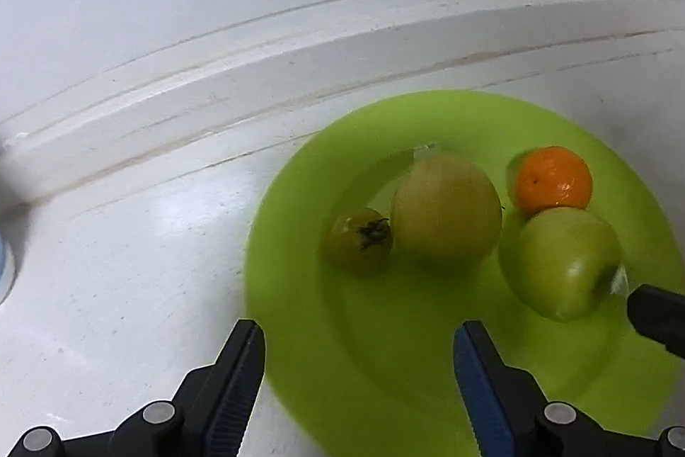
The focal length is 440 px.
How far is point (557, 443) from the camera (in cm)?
6.7
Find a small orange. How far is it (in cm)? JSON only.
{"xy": [554, 175], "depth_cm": 19.1}
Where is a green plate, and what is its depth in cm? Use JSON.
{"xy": [357, 353], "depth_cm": 18.0}
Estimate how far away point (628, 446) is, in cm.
6.6
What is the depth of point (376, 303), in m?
0.20
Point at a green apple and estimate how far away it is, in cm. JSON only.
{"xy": [562, 261], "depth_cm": 15.9}
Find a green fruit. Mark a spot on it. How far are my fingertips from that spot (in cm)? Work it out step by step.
Where the fingertips would meet: pixel (358, 334), depth ≈ 13.1 cm
Green fruit: pixel (444, 207), depth ≈ 18.0 cm
Forward = object depth − fingertip depth = 18.0 − 13.1 = 4.9 cm
Right of the fingertips ≈ 3.6 cm
Down from the fingertips ≈ -4.0 cm
Straight-line distance = √(forward² + right² + down²) = √(4.9² + 3.6² + (-4.0)²) = 7.3 cm
